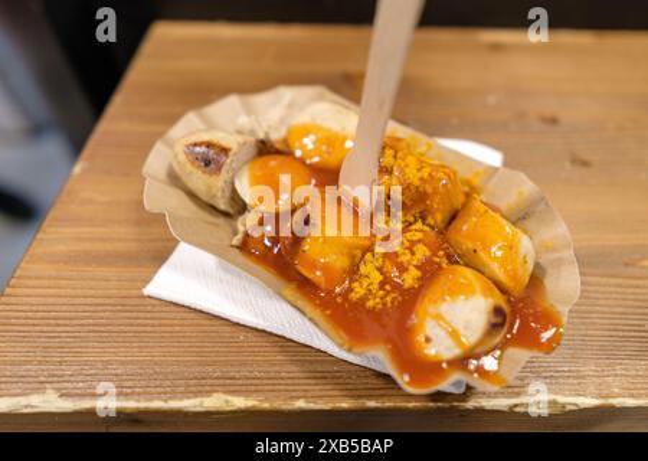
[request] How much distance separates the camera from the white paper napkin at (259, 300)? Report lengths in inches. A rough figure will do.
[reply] Approx. 11 in
